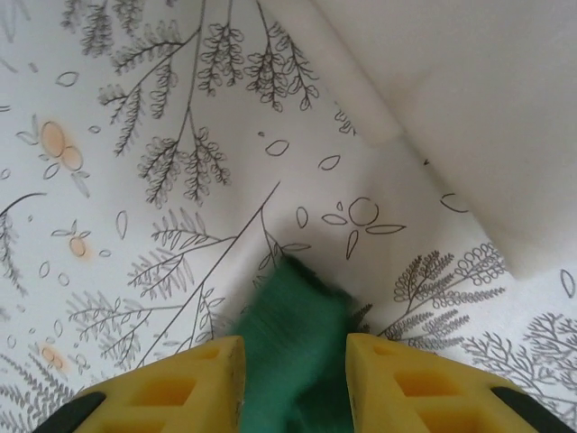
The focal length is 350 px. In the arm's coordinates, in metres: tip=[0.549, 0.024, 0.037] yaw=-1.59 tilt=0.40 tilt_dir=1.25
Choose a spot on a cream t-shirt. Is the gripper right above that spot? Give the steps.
Cream t-shirt: at (469, 108)
Going straight down, the gripper lands at: (310, 324)
Gap right in the picture ≈ 0.033 m
Gap up in the picture ≈ 0.062 m
Picture right, in the arm's axes = (cos(yaw), sin(yaw)) = (cos(-1.59), sin(-1.59)) = (-0.019, -1.000)
Picture up, in the arm's axes = (-sin(yaw), cos(yaw)) = (1.000, -0.019)
Move = gap right · picture right + gap up · picture up = 0.033 · (-0.019, -1.000) + 0.062 · (1.000, -0.019) = (0.061, -0.034) m
Target = tip + move = (0.549, 0.024) + (0.061, -0.034) = (0.610, -0.010) m
Length of the move = √(0.061² + (-0.034)²) = 0.070 m
Lined up (within 0.02 m)? 0.070 ≥ 0.02, so no
